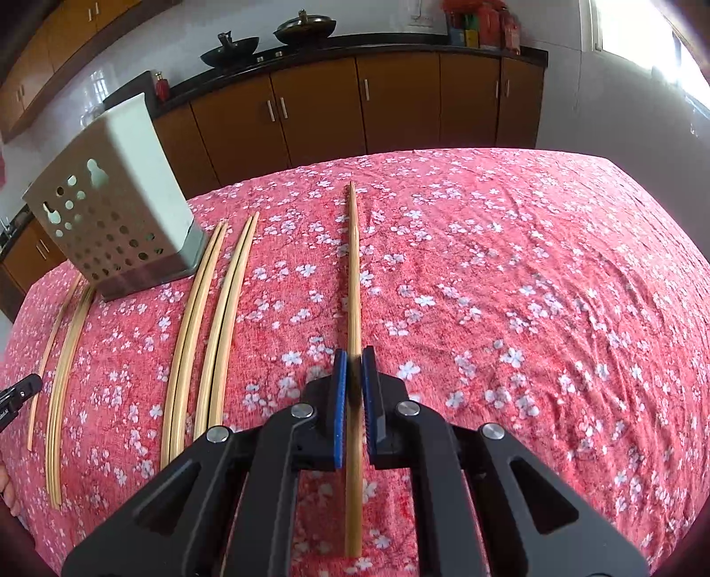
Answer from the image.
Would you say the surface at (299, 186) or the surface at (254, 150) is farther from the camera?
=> surface at (254, 150)
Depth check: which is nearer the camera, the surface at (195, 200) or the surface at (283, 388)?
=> surface at (283, 388)
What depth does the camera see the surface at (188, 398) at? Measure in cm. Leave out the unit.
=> 12.4
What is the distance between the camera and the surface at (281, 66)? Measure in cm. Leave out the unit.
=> 84.1
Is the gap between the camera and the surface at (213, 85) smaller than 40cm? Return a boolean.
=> false
